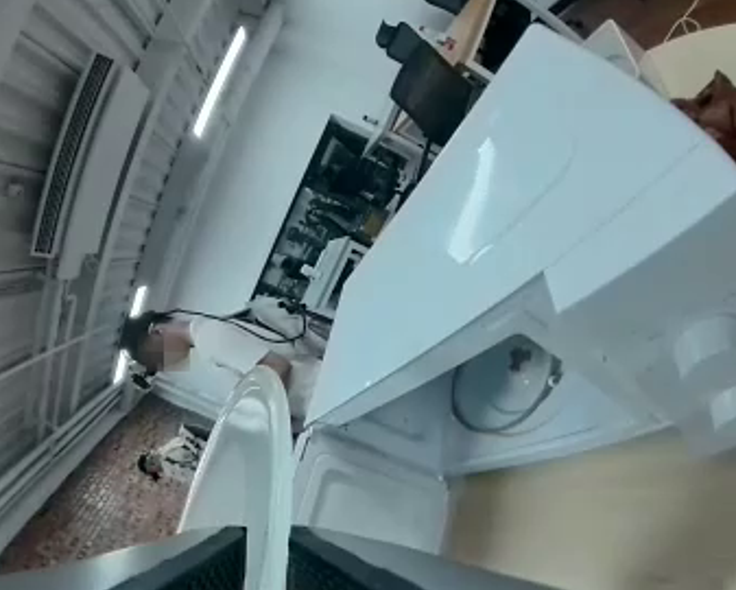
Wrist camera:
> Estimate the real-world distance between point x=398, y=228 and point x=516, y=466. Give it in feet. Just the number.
1.1
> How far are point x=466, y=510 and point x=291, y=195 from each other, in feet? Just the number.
13.7
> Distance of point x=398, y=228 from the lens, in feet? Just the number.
1.4
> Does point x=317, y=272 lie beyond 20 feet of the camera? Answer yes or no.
No.
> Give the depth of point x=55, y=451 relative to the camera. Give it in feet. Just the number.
6.6
